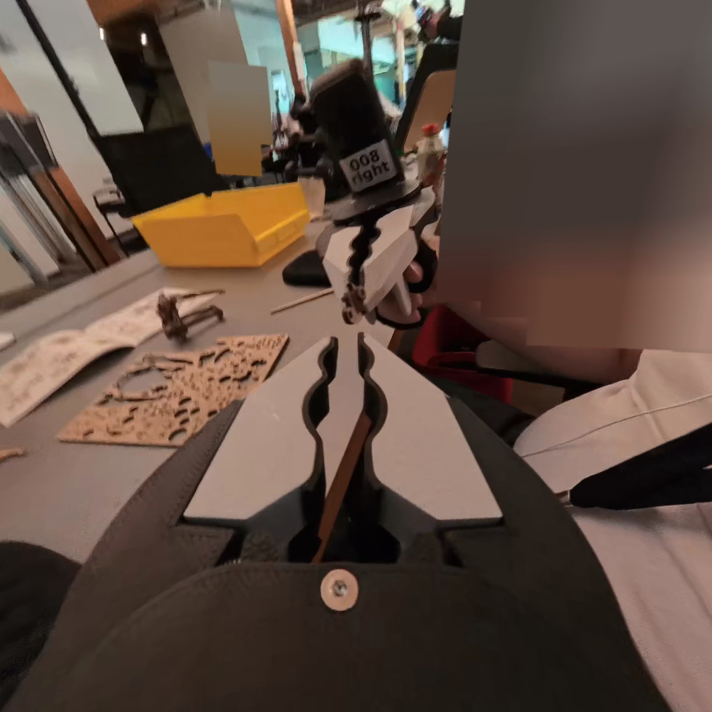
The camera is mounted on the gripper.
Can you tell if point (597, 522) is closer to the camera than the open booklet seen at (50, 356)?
yes
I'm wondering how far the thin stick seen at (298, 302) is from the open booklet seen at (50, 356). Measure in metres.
0.322 metres
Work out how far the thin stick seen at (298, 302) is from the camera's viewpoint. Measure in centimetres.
45.4 centimetres
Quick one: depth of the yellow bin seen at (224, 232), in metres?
0.579 metres
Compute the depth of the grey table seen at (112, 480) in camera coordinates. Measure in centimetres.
24.7 centimetres
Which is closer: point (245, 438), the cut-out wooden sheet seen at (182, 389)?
point (245, 438)
